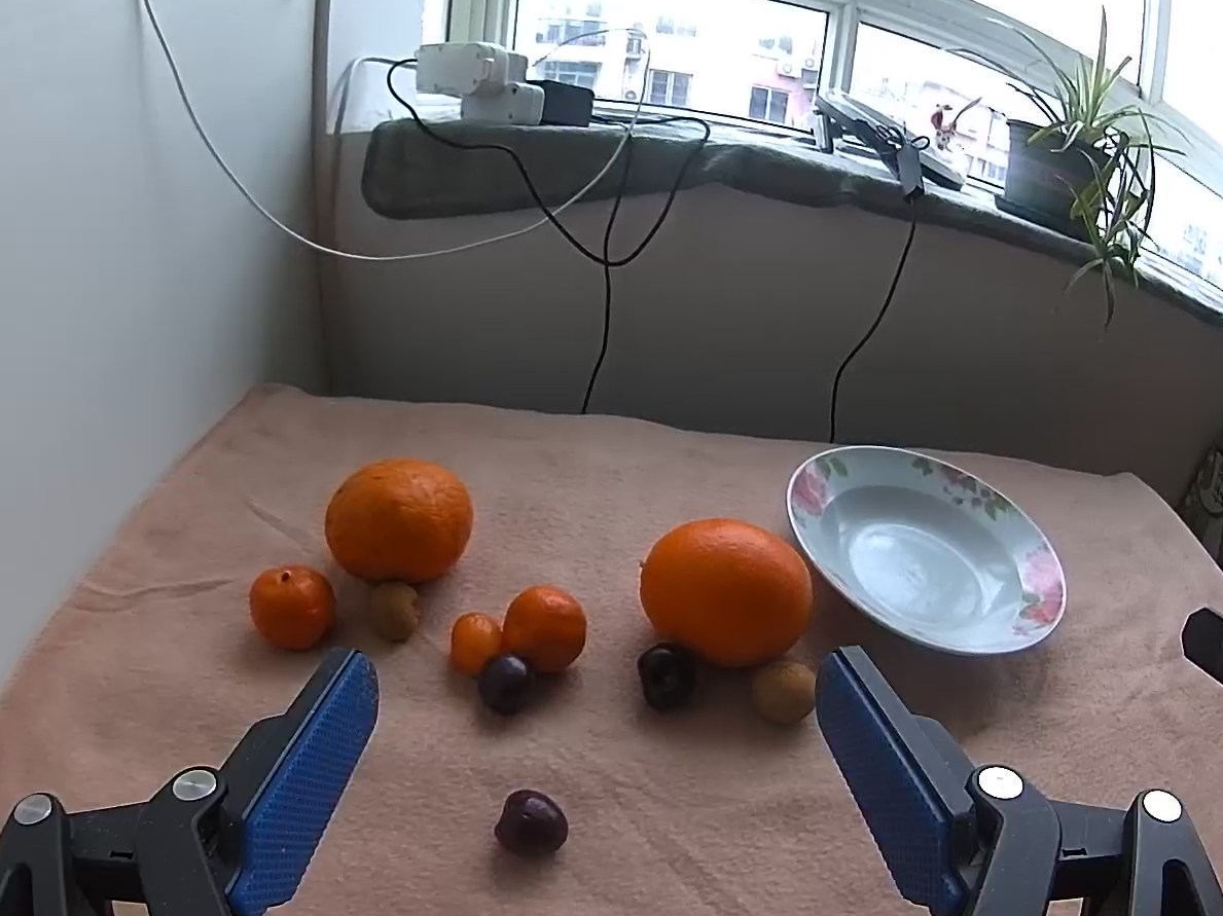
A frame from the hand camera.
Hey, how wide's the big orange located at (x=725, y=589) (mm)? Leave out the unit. 75
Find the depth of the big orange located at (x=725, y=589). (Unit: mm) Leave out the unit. 249
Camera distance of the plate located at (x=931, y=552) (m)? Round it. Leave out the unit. 0.34
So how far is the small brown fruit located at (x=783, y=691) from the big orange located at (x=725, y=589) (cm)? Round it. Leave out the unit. 5
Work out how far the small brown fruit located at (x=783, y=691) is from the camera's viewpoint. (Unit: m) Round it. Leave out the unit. 0.24
